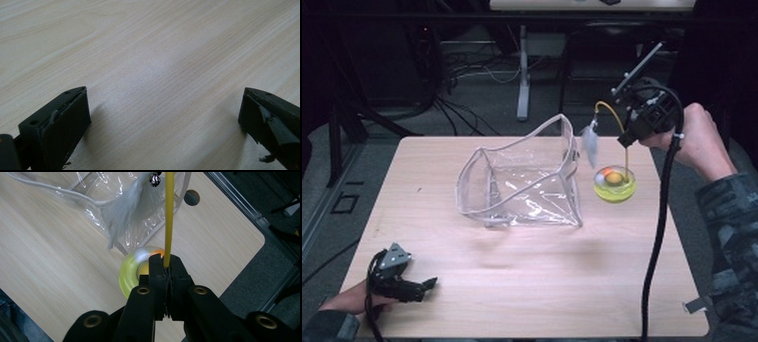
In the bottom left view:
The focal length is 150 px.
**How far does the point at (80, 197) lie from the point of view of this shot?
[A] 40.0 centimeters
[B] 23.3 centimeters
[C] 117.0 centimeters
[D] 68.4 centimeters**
A

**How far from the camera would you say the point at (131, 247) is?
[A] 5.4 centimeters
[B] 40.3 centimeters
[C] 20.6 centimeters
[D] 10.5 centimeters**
B

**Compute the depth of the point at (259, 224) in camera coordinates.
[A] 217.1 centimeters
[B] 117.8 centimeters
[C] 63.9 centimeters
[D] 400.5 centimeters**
B

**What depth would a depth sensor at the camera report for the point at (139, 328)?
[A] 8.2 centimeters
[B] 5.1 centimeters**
B

